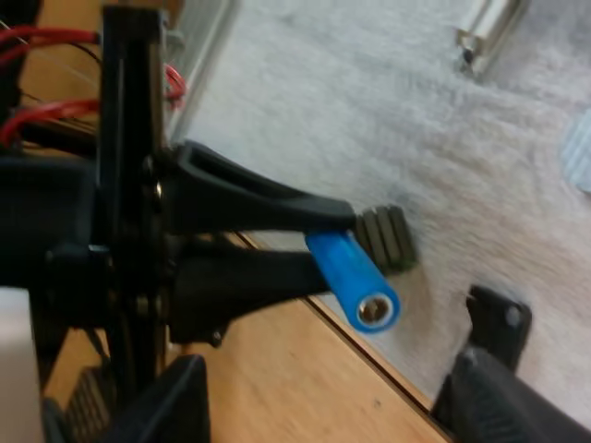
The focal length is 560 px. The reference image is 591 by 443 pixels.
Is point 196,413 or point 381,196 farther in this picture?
point 381,196

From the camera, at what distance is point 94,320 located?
0.19 metres

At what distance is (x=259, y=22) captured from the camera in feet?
1.93

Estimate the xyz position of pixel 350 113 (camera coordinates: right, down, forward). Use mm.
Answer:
(41, -101, 480)

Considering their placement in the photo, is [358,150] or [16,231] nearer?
[16,231]

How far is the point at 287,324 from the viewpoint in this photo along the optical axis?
0.49 meters

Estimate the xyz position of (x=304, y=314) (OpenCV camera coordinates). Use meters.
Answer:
(0.001, 0.071, 0.479)

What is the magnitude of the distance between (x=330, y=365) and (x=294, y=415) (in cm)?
5.8

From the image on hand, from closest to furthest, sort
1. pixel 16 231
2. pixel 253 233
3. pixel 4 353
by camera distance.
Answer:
pixel 4 353 < pixel 16 231 < pixel 253 233

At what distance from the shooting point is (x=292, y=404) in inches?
18.57

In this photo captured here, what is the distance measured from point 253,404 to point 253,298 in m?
0.32

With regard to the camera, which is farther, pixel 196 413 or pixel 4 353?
pixel 4 353

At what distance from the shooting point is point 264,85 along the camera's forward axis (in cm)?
56.7

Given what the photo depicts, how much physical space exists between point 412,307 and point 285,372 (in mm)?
137

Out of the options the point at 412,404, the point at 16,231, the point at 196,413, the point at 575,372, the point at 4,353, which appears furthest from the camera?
the point at 412,404

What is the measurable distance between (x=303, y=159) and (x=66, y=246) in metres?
0.34

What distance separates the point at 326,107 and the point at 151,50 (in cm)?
31.9

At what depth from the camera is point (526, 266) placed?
1.167ft

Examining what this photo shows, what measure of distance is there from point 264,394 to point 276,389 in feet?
0.05

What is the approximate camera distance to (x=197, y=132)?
637 mm

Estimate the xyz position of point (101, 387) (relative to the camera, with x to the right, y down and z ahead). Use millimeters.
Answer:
(-241, 187, 679)

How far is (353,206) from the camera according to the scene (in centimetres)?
46.0

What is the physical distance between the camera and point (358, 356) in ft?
1.42
